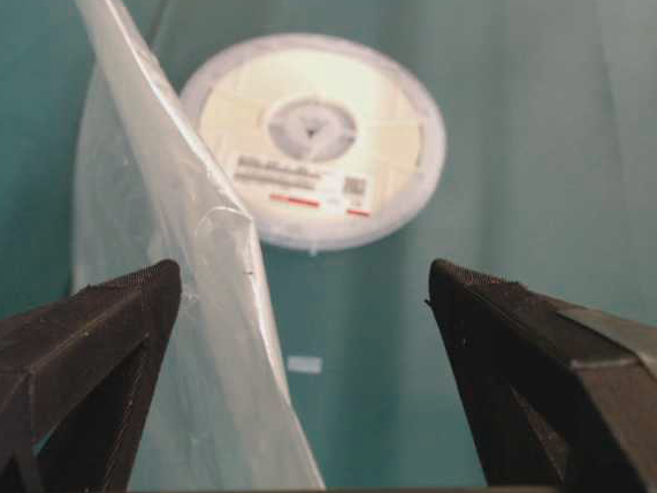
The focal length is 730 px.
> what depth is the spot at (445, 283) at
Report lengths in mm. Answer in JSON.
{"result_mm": 145}
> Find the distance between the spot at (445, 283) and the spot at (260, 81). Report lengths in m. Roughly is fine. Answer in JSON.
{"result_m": 0.35}
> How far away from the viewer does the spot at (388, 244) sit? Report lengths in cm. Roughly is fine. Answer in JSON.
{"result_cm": 42}
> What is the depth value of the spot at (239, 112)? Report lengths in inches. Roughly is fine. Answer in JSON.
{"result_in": 18}
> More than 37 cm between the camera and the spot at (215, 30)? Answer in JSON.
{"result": true}
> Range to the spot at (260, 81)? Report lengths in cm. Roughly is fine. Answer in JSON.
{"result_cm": 47}
